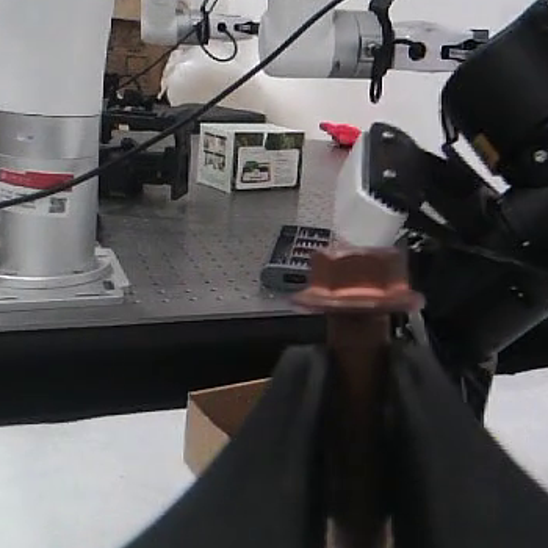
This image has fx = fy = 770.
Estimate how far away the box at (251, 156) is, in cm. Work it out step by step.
Real span: about 9.8 cm
Edges: (251, 124), (251, 188)
Apparent span = 188 - 124 = 64 px
Depth = focal length * real span / apparent span = 770 * 9.8 / 64 = 117.9 cm
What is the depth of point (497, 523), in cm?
7.1
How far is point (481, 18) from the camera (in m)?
1.409
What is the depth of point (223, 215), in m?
1.018
